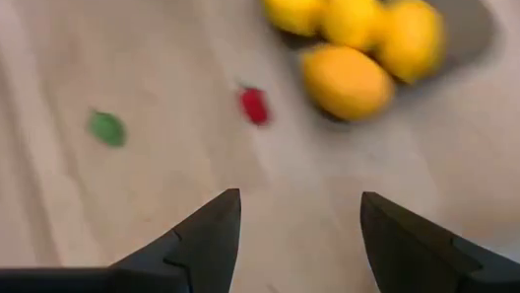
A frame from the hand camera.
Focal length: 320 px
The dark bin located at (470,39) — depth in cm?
Approximately 23.8 cm

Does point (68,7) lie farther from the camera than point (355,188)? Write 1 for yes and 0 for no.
1

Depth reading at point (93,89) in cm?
Approximately 35.3 cm

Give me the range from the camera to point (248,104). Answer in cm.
Approximately 29.3 cm

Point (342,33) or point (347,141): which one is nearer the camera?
Point (342,33)

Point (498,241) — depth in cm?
Approximately 26.2 cm

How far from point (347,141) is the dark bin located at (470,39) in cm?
Approximately 12.6 cm

